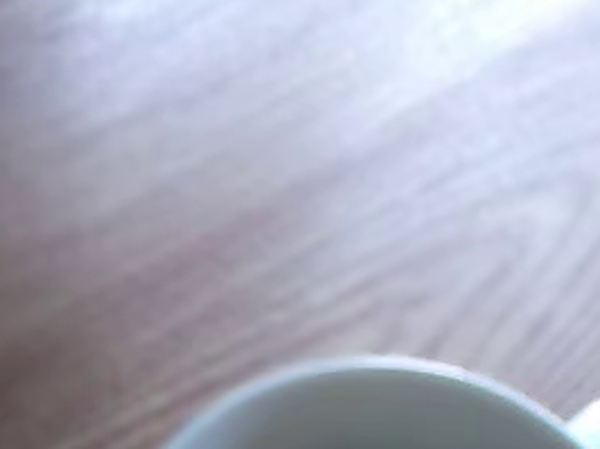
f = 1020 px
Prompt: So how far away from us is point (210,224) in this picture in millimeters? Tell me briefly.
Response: The depth is 274 millimeters.

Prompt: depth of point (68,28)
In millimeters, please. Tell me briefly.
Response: Looks like 321 millimeters.

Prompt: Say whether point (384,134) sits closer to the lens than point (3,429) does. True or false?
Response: False

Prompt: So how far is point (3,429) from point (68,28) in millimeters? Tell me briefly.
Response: 139 millimeters

